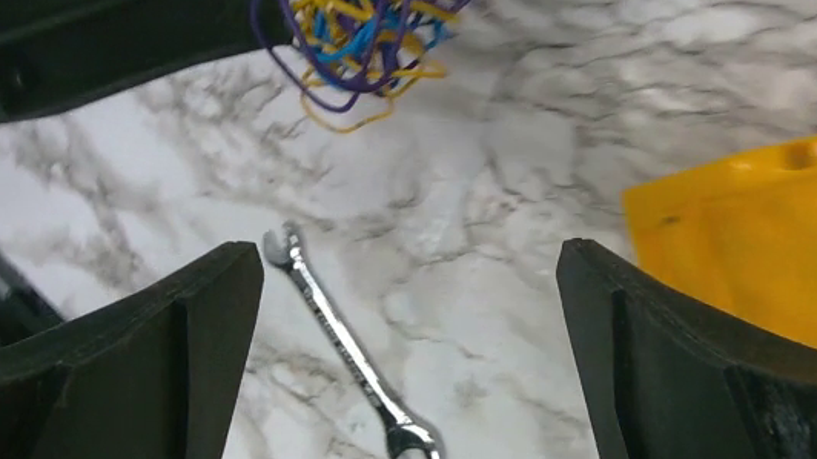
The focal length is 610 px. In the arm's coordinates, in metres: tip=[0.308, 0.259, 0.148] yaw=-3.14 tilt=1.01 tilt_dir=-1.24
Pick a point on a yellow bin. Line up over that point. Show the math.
Yellow bin: at (794, 235)
Where the gripper would land: (552, 233)
Error right in the image ~ 0.092 m
Error up in the image ~ 0.001 m
Image right, in the arm's axes = (cos(yaw), sin(yaw)) = (cos(-3.14), sin(-3.14)) = (-1.000, -0.002)
Image up, in the arm's axes = (-sin(yaw), cos(yaw)) = (0.002, -1.000)
Move = error right * image right + error up * image up = 0.092 * (-1.000, -0.002) + 0.001 * (0.002, -1.000) = (-0.092, -0.001) m
Goal = tip + move = (0.308, 0.259) + (-0.092, -0.001) = (0.216, 0.258) m
Distance to move = sqrt((-0.092)**2 + (-0.001)**2) = 0.092 m
Lined up before moving (within 0.02 m)? 0.092 >= 0.02, so no
